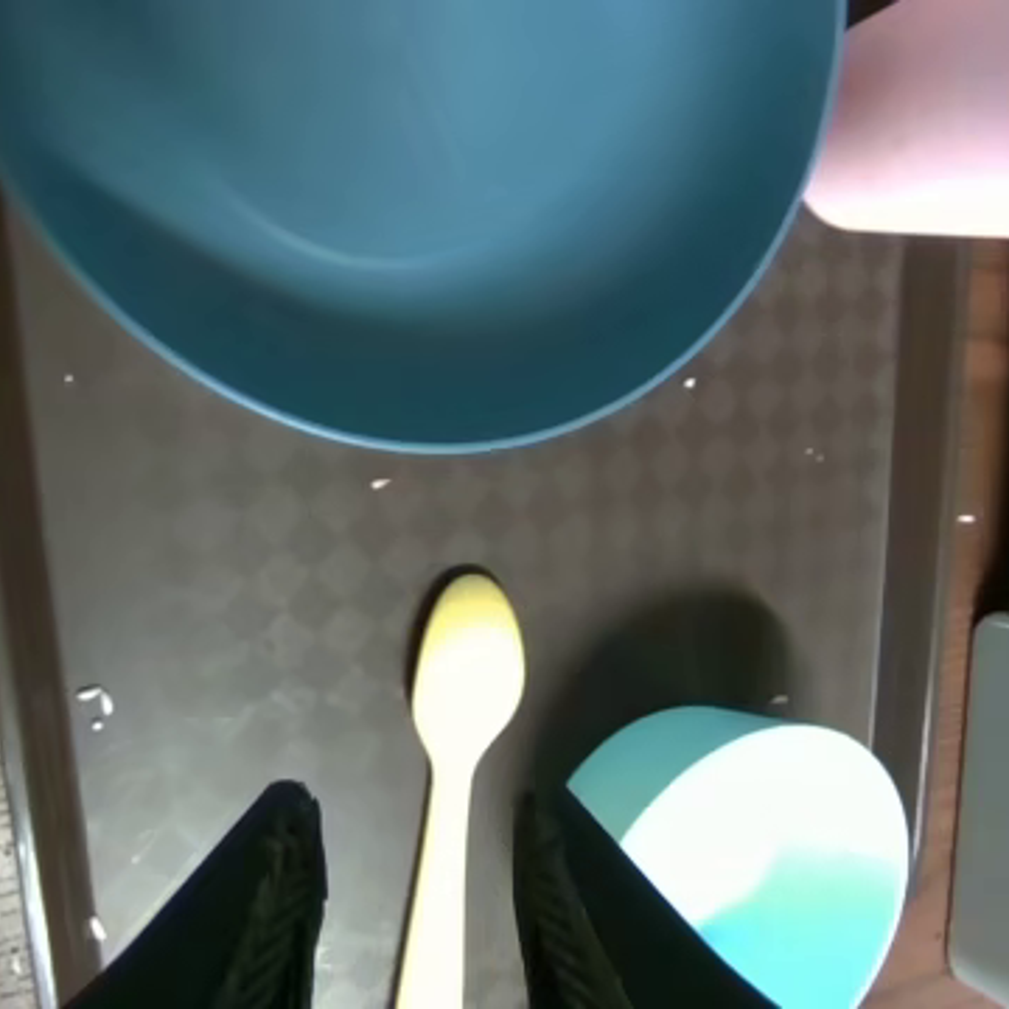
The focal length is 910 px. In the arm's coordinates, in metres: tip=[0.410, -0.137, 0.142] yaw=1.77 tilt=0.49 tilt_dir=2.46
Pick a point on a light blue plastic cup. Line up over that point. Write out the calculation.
Light blue plastic cup: at (746, 800)
Going straight down, the gripper lands at: (179, 557)
Error right in the picture ≈ 0.184 m
Error up in the picture ≈ -0.094 m
Picture right, in the arm's axes = (cos(yaw), sin(yaw)) = (cos(1.77), sin(1.77)) = (-0.198, 0.980)
Picture up, in the arm's axes = (-sin(yaw), cos(yaw)) = (-0.980, -0.198)
Move = error right * picture right + error up * picture up = 0.184 * (-0.198, 0.980) + (-0.094) * (-0.980, -0.198) = (0.056, 0.199) m
Goal = tip + move = (0.410, -0.137) + (0.056, 0.199) = (0.466, 0.062) m
Distance to move = sqrt(0.056^2 + 0.199^2) = 0.207 m
Already lined up (within 0.02 m)? 0.207 >= 0.02, so no
